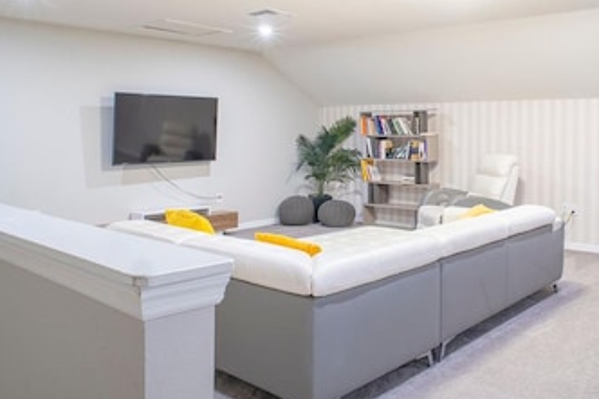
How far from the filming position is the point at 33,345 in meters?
1.49

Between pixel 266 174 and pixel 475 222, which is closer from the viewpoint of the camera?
pixel 475 222

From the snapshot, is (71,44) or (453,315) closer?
(453,315)

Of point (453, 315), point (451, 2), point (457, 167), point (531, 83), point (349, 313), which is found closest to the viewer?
point (349, 313)

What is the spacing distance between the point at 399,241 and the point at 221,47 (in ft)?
16.7

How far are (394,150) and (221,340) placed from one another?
16.2ft

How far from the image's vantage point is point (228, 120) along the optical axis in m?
7.55

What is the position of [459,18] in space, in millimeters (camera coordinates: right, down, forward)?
(1492, -1682, 5082)

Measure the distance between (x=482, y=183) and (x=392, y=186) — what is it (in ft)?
5.33

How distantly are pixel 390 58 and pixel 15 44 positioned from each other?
3.88m

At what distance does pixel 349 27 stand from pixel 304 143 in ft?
9.05

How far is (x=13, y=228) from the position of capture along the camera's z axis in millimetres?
1571

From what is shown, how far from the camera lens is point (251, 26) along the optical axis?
18.8ft

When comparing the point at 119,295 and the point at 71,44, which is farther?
the point at 71,44

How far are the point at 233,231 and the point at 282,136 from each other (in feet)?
5.40

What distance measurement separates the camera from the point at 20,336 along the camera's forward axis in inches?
61.1

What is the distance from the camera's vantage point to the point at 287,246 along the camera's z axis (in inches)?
113

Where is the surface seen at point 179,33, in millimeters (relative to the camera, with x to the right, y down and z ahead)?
(-1284, -1821, 6313)

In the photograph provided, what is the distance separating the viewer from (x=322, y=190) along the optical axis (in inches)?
323

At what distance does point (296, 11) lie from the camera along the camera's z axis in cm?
495

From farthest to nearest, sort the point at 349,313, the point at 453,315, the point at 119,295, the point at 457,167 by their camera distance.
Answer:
1. the point at 457,167
2. the point at 453,315
3. the point at 349,313
4. the point at 119,295

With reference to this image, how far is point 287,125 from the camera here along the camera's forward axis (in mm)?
8251

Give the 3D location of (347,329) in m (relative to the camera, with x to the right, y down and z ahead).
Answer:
(0.22, 0.57, 2.60)
